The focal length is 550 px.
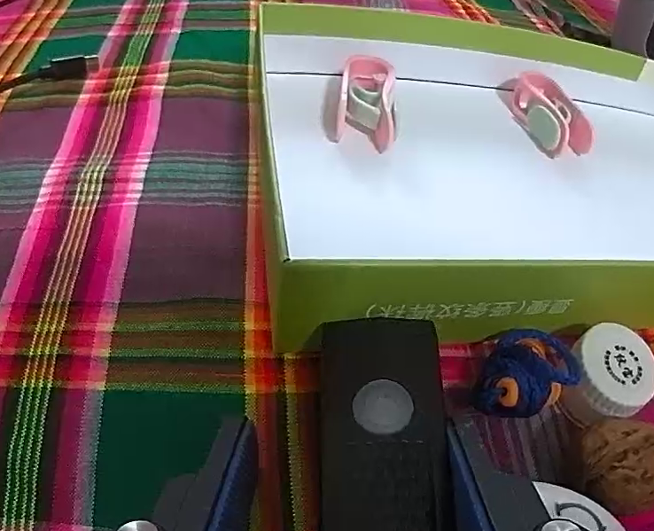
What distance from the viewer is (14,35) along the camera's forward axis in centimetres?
24.7

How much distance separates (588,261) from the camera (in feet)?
0.419

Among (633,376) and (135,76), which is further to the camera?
(135,76)

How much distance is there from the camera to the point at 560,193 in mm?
203

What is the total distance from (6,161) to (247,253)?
0.350 ft

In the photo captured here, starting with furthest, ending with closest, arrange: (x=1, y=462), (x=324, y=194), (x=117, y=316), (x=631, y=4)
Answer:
1. (x=631, y=4)
2. (x=324, y=194)
3. (x=117, y=316)
4. (x=1, y=462)

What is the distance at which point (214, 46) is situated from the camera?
245mm

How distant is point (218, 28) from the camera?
26.0 cm

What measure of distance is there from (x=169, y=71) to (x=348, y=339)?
6.45 inches

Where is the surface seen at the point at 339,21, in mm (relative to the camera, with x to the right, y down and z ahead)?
(5, -104, 216)

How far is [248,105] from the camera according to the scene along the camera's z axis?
8.41 inches

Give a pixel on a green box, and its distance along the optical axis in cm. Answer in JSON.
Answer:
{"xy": [525, 300], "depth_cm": 13.5}

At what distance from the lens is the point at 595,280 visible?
13.3 cm

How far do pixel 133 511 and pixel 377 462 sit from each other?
0.057 m

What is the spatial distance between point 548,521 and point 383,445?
3.9cm

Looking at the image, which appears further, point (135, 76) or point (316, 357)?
point (135, 76)

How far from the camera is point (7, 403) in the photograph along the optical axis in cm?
12.2

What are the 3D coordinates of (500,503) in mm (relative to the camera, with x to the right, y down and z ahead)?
(29, 40, 83)
